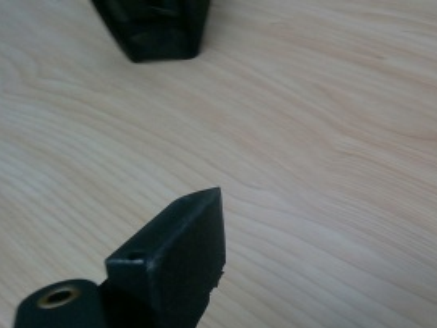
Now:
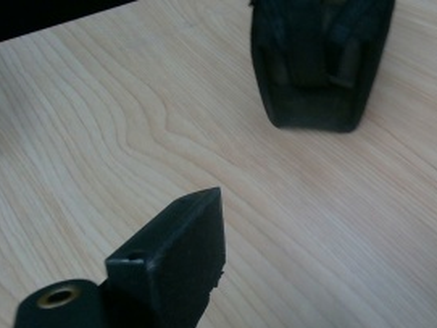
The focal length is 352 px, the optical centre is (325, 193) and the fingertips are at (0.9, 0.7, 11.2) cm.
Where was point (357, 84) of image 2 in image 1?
[183, 14]
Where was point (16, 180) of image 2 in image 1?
out of view
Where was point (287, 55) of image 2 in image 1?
out of view
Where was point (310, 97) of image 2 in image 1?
[151, 31]
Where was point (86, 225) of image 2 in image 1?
out of view
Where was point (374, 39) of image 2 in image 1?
out of view
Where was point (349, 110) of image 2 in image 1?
[186, 38]
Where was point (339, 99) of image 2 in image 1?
[175, 30]
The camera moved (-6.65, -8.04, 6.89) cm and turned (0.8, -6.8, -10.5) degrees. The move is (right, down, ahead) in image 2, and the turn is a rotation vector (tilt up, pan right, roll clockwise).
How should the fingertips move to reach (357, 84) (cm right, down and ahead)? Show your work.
In image 1: (183, 14)
Lens distortion: small
Corrected for the turn = (183, 14) rotated by (-0.8, 6.8, 10.5) degrees = (263, 8)
Parallax in x = 263 - 357 = -94 px
Pixels from centre = 263 - 325 = -62 px
Depth = (focal length * move right - pixels from centre * move ahead) / parallax = (352 * (-6.65) - (-62) * 6.89) / (-94) = (-2340.8 - (-427.18)) / (-94) = -1913.62 / (-94) = 20.4 cm
Right of the camera = (x - centre x) * depth / focal length = (357 - 325) * 20.4 / 352 = 1.9 cm
Down from the camera = (y - centre y) * depth / focal length = (84 - 193) * 20.4 / 352 = -6.3 cm
From the fingertips = (right, down, depth) - fingertips = (1.9, -6.3, 20.4) - (0.9, 0.7, 11.2) = (1.0, -7.0, 9.2) cm
Would closing now pinch that exact spot? no
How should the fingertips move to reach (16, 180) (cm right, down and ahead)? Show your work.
In image 1: out of view, so can't triangulate
Depth by eye ~ 20.0 cm
Right of the camera ~ -17.7 cm
Down from the camera ~ -0.8 cm
From the fingertips = (right, down, depth) - fingertips = (-17.7, -0.8, 20.0) - (0.9, 0.7, 11.2) = (-18.6, -1.5, 8.8) cm
Would closing now pinch that exact spot? no
